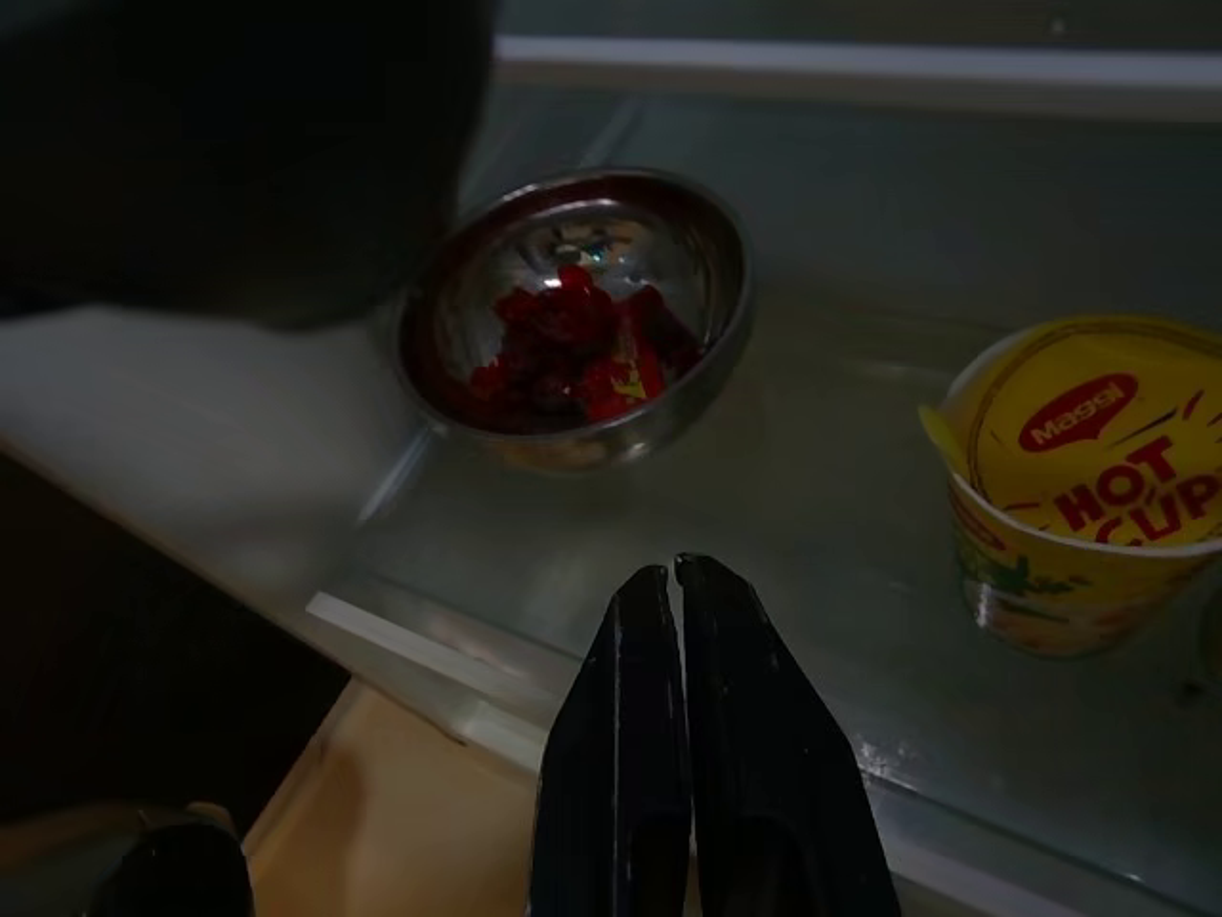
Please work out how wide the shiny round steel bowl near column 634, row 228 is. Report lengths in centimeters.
17 centimeters
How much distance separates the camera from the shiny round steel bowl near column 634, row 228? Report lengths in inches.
15 inches
